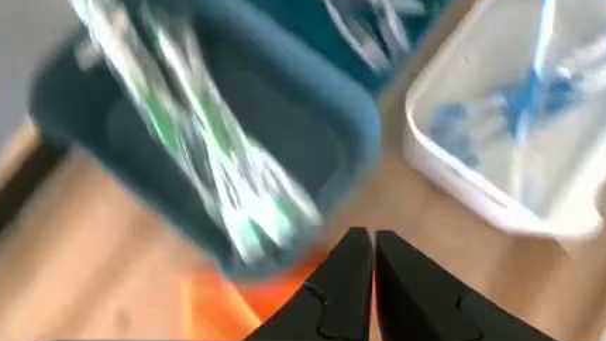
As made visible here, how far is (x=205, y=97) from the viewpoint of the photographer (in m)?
0.310

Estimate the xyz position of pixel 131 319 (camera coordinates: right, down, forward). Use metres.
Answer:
(-0.122, 0.106, 0.330)

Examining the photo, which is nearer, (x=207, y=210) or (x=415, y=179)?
(x=207, y=210)

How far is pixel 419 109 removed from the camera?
0.949 ft

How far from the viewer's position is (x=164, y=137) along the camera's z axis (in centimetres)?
31.5

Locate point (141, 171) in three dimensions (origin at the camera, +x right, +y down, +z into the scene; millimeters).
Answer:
(-108, 1, 312)

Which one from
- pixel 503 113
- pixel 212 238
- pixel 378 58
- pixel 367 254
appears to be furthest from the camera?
pixel 378 58

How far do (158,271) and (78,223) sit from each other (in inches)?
2.80

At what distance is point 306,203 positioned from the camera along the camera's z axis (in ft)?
0.915

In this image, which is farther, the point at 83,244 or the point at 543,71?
the point at 83,244

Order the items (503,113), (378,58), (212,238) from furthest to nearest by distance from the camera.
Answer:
(378,58), (503,113), (212,238)

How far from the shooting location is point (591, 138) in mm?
342

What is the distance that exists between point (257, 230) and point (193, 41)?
14.1cm

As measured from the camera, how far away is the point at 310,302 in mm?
70

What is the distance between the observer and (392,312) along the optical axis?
0.080 metres

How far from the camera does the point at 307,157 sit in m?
0.329

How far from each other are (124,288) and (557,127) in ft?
1.142

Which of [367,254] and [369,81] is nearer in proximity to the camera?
[367,254]

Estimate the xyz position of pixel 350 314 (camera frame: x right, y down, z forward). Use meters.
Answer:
(0.007, 0.021, 0.065)

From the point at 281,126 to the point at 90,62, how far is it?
13.3 cm

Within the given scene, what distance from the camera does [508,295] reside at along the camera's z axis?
1.073 feet

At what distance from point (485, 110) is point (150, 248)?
10.44 inches

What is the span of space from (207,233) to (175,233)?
0.052 m
